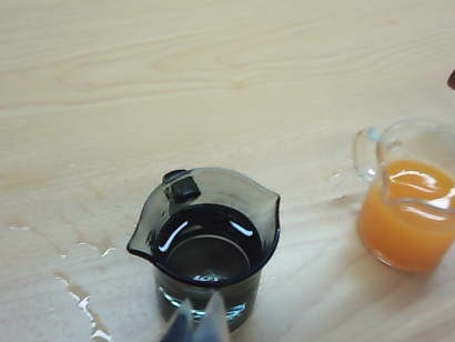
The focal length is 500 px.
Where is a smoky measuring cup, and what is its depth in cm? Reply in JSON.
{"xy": [204, 245], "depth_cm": 23.7}
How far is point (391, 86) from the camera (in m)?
0.380
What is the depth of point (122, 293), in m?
0.249
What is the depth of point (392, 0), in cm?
46.6
